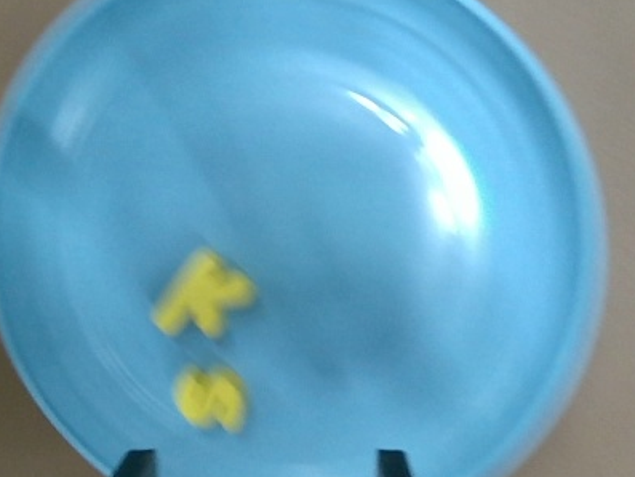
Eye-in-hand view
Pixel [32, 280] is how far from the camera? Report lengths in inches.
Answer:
About 8.3 in.
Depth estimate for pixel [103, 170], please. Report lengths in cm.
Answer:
About 21.1 cm.
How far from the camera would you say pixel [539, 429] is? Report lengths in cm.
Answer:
About 22.5 cm.
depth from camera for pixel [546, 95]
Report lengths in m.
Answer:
About 0.182 m.
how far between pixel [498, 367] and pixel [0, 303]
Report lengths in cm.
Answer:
About 17.0 cm.
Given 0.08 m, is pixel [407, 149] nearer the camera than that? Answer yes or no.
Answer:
No.
